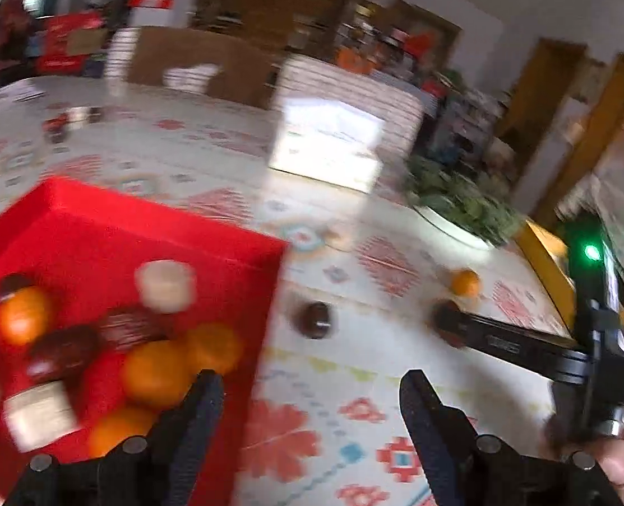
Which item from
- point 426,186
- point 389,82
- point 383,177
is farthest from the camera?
point 389,82

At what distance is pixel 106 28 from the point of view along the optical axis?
1.764 m

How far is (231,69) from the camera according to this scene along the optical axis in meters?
0.786

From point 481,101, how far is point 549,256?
3.555 metres

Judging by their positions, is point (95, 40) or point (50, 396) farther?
point (95, 40)

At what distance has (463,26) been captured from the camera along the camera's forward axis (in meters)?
3.433

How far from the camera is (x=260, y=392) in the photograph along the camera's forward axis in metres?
0.191

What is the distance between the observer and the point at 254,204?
35.2 cm

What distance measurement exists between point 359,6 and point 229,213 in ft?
9.189

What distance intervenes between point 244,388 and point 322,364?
2.34 inches

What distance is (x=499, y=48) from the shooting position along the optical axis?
11.074 feet

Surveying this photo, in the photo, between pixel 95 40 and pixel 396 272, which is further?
pixel 95 40

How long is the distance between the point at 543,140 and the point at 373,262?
310.9cm

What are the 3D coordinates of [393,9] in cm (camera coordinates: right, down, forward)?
(98.9, -306.3, 342.3)

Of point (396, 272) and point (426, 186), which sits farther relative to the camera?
point (426, 186)

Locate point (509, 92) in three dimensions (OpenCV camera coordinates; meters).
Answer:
(2.172, -1.840, 3.084)

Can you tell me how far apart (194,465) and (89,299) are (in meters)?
0.168

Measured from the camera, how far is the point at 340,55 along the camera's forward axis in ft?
7.097

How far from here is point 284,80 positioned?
0.817 m

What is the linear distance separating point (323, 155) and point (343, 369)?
0.283 meters

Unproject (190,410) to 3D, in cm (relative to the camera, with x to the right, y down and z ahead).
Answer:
(-3.6, 4.5, 8.9)

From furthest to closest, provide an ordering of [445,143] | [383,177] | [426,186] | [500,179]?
[445,143] > [500,179] > [383,177] > [426,186]

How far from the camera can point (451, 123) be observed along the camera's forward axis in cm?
342.9
